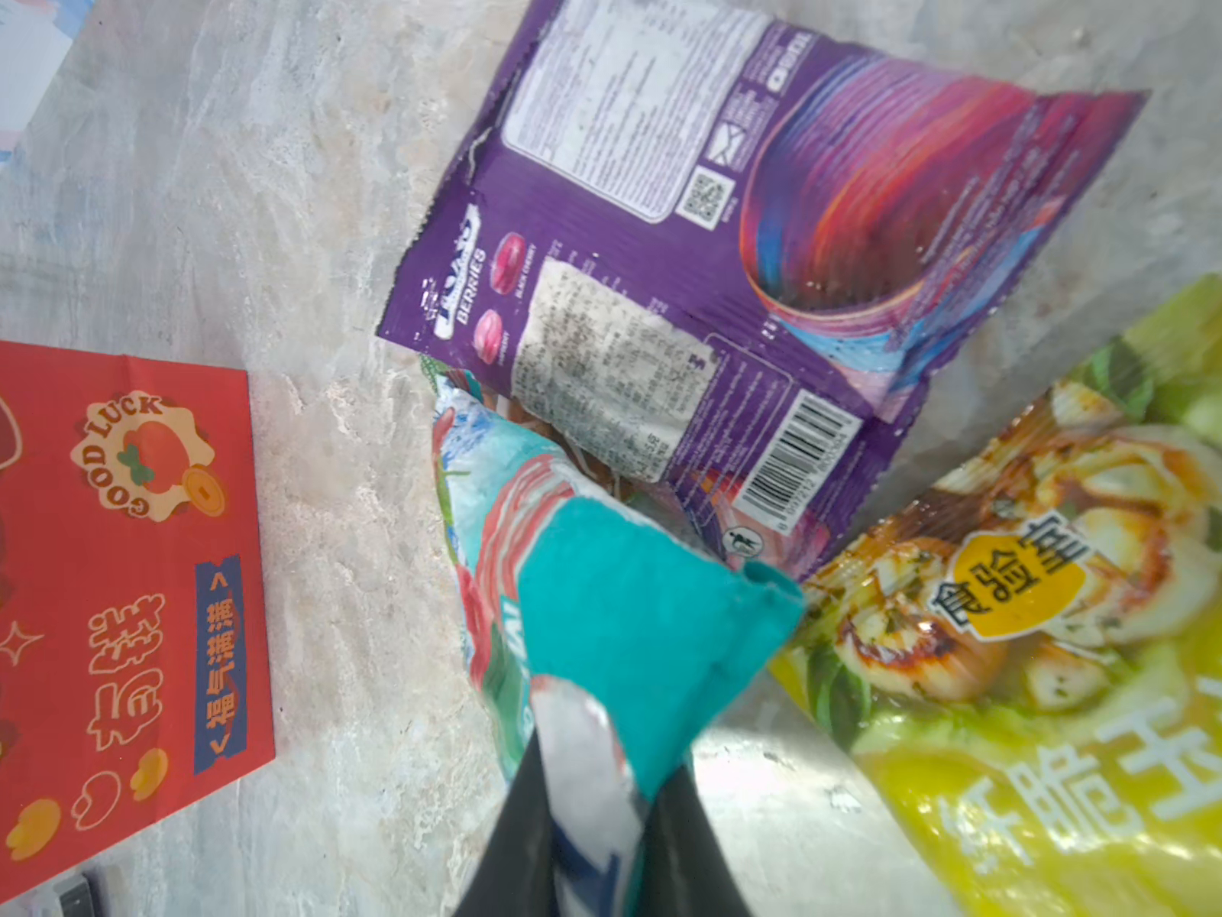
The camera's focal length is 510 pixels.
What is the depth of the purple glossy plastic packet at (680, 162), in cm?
14.2
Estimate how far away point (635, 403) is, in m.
0.149
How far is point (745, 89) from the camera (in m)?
0.129
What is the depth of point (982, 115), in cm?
11.5
